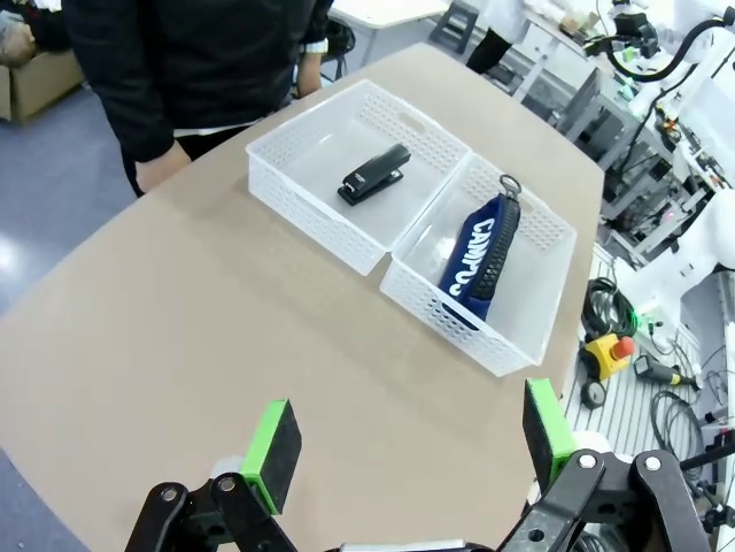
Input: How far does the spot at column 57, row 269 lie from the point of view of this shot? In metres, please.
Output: about 0.379 meters
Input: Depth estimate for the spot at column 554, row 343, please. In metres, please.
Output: about 0.571 meters
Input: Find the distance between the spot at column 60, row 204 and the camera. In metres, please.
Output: about 1.363 meters
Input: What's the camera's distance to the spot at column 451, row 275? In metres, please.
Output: about 0.543 meters
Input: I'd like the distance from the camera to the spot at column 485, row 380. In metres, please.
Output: about 0.497 meters
